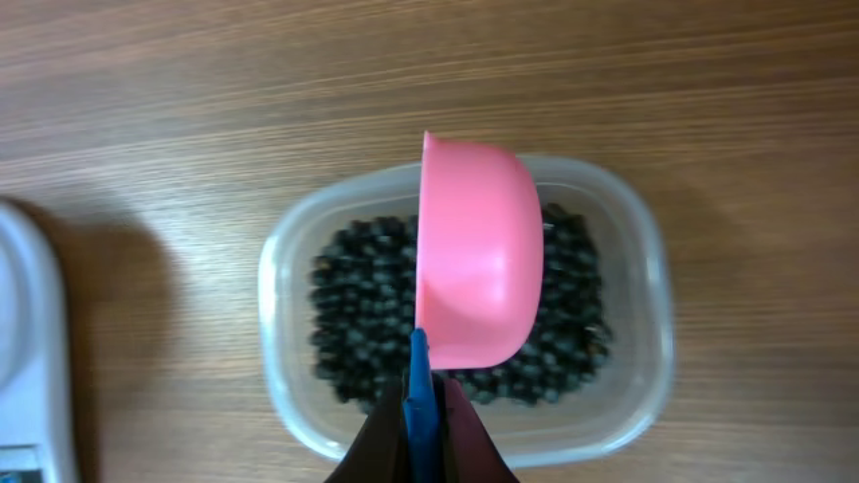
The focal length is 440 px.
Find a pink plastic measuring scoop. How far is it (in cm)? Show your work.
Position in the image: (481, 219)
Edge pixels: (417, 250), (542, 255)
Size in pixels = √((542 - 417)² + (255 - 250)²) = 125 px
Physical size ≈ 3.8 cm
Depth = focal length · physical size / size in pixels = 440 · 3.8 / 125 = 13.4 cm
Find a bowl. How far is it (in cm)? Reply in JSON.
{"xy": [571, 431], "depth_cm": 16.6}
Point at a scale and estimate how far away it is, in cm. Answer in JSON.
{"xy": [36, 455], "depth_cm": 25.6}
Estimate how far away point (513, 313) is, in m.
0.12
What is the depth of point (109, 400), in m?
0.27
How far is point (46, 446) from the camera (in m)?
0.26
